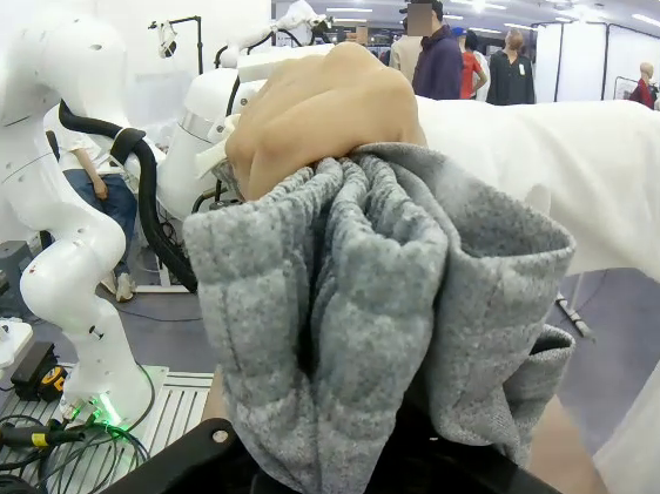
The camera's distance to the spot at column 617, row 392 is greater than its distance to the spot at column 251, row 270 by 1.56 m.
Checking the spot at column 263, row 386 against the spot at column 166, row 75, the farther from the camera turns out to be the spot at column 166, row 75.
The spot at column 644, row 67 sits 3.07 m from the camera.
Straight-line distance, the spot at column 251, row 270 to the spot at column 617, row 392: 2.20 m.
The spot at column 172, row 94 is at a depth of 3.56 m.
The distance between the camera and the spot at column 648, row 78 comes out to 3.07 m.
